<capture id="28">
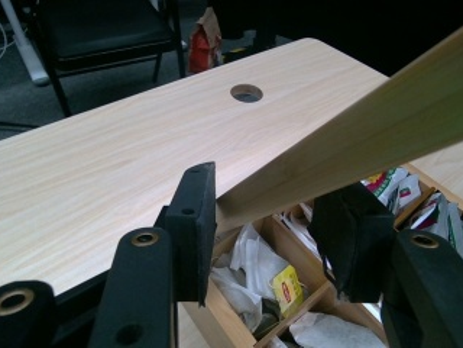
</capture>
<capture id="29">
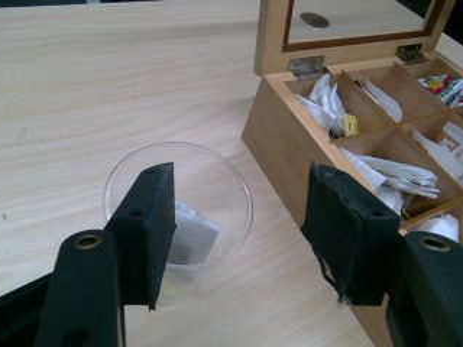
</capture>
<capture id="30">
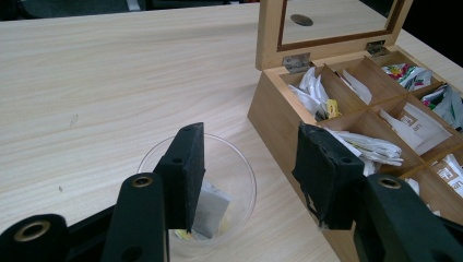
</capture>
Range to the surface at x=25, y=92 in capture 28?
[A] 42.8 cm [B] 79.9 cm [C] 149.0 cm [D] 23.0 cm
C
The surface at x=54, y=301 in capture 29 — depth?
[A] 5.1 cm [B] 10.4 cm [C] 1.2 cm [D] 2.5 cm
A
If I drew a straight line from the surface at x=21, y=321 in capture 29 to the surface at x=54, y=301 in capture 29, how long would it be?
1.5 cm
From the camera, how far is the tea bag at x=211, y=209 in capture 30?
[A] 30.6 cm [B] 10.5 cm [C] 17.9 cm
C
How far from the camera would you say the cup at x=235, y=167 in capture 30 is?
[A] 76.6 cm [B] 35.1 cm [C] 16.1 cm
C
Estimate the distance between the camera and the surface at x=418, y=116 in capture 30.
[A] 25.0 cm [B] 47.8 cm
A
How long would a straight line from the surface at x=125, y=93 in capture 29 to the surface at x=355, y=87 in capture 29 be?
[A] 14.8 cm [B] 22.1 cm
B
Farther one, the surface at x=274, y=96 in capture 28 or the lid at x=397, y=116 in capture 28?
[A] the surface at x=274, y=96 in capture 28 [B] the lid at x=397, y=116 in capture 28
A
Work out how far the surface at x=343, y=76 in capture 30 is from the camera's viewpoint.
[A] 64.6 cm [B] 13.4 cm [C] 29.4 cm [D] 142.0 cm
C
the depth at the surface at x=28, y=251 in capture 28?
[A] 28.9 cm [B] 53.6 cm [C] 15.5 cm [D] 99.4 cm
A
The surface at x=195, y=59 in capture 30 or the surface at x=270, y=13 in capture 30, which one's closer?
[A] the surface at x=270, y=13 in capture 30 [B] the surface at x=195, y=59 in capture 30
A
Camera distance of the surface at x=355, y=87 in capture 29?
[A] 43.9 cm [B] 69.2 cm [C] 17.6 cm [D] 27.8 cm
D
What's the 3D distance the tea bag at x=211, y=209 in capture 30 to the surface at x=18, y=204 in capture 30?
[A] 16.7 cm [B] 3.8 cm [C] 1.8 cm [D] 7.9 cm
A
